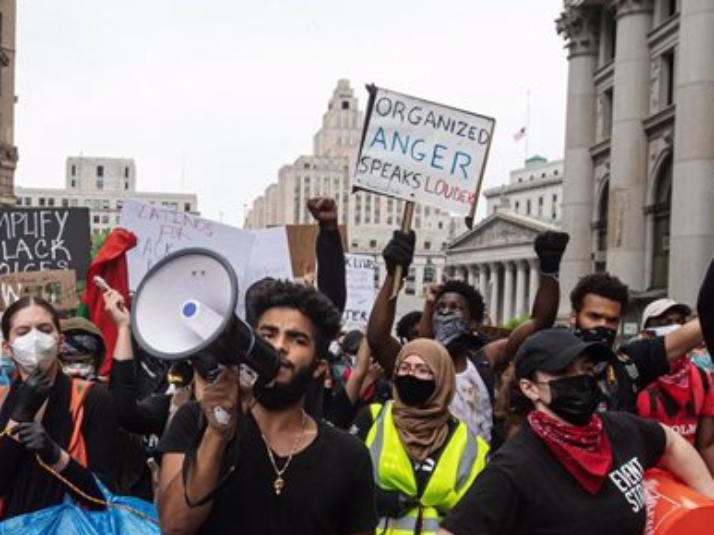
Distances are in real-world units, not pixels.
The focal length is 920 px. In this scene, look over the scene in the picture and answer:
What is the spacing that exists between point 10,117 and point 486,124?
150 ft

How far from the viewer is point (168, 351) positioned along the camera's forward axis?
1.99m

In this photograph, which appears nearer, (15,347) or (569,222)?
(15,347)

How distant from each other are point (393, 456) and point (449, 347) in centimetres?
150

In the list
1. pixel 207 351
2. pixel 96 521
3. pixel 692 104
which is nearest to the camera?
pixel 207 351

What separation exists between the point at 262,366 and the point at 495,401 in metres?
3.17

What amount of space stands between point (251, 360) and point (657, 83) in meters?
32.0

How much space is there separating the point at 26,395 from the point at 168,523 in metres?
1.11

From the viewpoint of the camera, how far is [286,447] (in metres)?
2.54

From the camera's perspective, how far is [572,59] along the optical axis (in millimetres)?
38622

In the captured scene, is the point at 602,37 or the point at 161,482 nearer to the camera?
the point at 161,482

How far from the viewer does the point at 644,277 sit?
31.1 metres

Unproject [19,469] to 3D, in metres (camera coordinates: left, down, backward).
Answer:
(1.24, 0.74, -3.26)

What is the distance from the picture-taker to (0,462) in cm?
318

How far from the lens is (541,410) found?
2853 mm

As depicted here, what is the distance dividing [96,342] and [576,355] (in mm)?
2786

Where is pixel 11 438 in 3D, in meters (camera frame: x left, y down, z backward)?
(1.23, 0.61, -3.15)

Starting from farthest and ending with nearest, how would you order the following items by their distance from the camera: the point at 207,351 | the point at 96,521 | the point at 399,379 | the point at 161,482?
the point at 399,379, the point at 96,521, the point at 161,482, the point at 207,351

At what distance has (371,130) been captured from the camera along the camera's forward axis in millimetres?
6617

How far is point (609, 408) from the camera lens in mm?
4391

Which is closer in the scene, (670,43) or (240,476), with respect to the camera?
(240,476)

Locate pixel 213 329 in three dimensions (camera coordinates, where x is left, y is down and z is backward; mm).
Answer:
(319, 137, -2007)

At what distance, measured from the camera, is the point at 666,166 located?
101 feet
